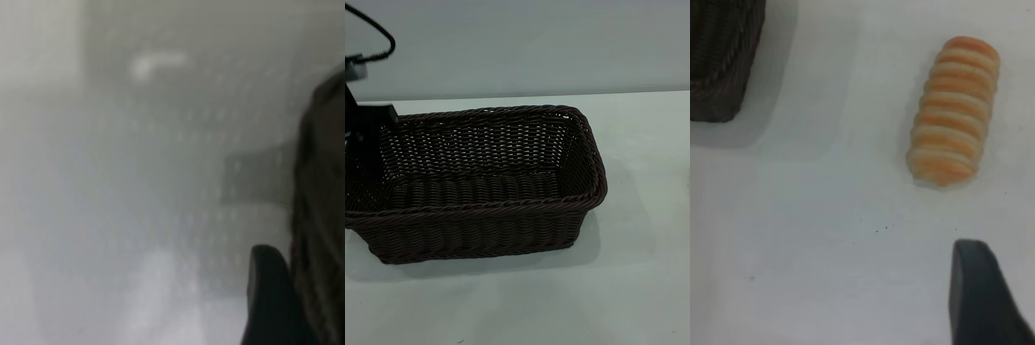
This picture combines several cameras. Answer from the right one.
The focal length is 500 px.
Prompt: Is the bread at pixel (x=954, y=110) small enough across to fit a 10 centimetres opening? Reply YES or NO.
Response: YES

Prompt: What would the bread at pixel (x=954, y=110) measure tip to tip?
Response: 14.4 centimetres

